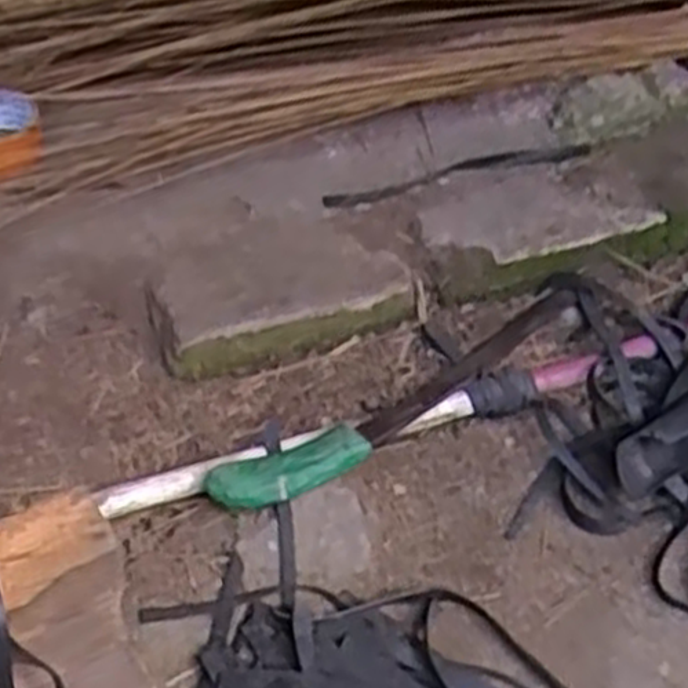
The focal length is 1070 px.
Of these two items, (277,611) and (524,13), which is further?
(524,13)

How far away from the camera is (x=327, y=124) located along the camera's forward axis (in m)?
0.99

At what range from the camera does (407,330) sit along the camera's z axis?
0.89 meters

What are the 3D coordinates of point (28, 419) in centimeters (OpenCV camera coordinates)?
(-24.3, 5.8, 81.0)

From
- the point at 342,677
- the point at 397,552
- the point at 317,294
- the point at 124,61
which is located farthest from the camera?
the point at 124,61

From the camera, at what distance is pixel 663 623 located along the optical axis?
2.406ft

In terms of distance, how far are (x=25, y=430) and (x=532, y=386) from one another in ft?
1.28

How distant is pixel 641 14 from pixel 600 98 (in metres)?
0.10

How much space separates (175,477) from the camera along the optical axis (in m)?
0.77

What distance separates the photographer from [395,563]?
0.76m

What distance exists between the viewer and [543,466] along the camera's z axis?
819 millimetres

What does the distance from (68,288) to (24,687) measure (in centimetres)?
32.8

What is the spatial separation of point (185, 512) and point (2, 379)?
192 mm

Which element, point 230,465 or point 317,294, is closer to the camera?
point 230,465

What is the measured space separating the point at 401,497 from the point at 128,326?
0.26 m

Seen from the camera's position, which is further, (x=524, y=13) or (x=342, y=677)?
(x=524, y=13)

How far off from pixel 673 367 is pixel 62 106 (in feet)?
1.86

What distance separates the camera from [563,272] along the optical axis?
926 millimetres

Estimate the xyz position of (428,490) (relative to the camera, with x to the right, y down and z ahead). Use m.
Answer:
(0.062, 0.109, 0.800)

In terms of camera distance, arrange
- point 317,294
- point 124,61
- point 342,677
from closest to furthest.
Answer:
point 342,677, point 317,294, point 124,61

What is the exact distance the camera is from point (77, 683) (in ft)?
2.21

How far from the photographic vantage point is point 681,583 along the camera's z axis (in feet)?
2.47

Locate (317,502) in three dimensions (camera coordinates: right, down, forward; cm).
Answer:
(-1.9, 11.4, 76.5)
